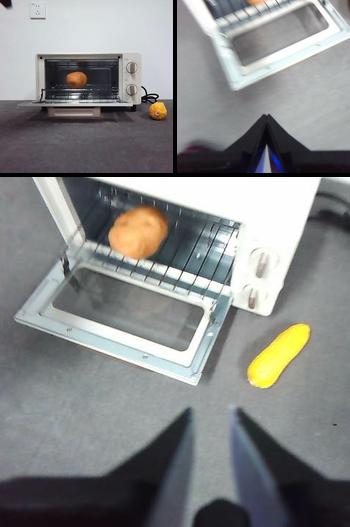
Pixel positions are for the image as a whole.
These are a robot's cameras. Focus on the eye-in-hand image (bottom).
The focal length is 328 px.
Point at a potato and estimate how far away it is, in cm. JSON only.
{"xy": [139, 232], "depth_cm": 45.6}
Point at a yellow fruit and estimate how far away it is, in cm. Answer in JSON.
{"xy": [278, 355], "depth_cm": 49.1}
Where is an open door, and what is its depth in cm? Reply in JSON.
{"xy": [120, 316], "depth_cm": 55.1}
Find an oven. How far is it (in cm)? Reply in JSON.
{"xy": [270, 228], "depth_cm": 37.6}
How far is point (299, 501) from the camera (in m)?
0.061
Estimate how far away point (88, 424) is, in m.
0.474
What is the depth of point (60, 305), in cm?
55.1
